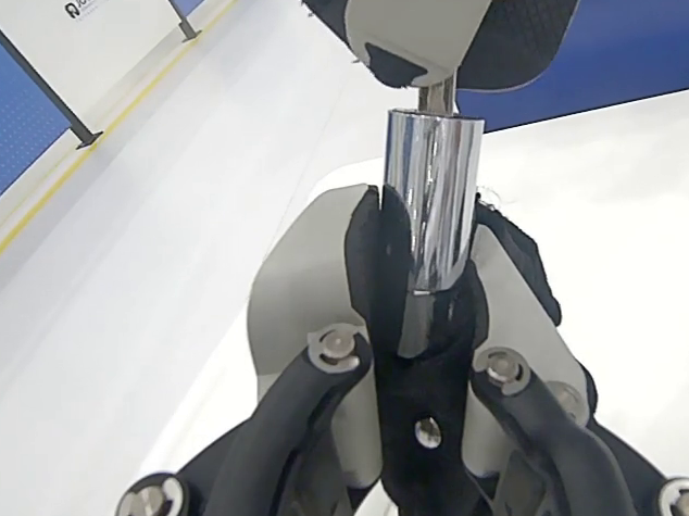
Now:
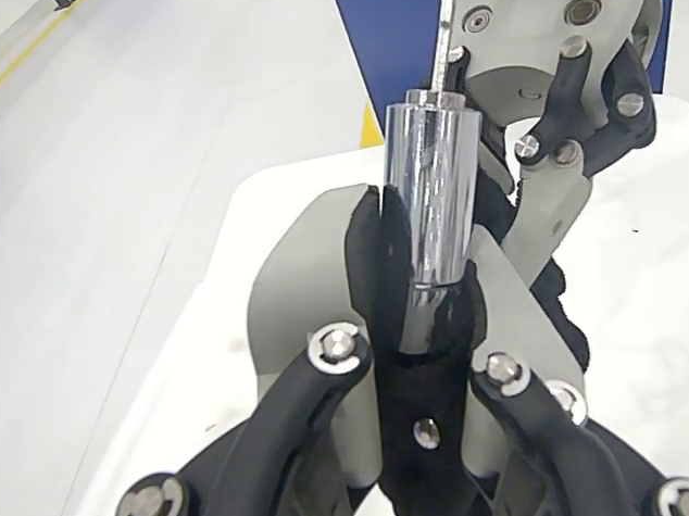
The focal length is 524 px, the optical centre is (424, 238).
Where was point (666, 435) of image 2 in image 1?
out of view
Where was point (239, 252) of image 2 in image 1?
hidden
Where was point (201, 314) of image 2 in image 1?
hidden
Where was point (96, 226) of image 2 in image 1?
[205, 233]
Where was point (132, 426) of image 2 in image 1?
[187, 411]
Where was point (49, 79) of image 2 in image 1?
[175, 102]
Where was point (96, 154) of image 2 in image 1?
[210, 168]
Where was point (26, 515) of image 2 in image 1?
hidden
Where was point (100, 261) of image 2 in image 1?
[207, 265]
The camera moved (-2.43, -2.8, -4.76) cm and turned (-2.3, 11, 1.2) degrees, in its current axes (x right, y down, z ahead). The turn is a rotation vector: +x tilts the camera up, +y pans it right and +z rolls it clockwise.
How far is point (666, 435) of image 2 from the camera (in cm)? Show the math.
Same point in image 1: out of view, so can't triangulate
Estimated depth: about 38.2 cm
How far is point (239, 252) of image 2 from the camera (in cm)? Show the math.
Same point in image 1: hidden, so can't triangulate
Estimated depth: about 62.9 cm
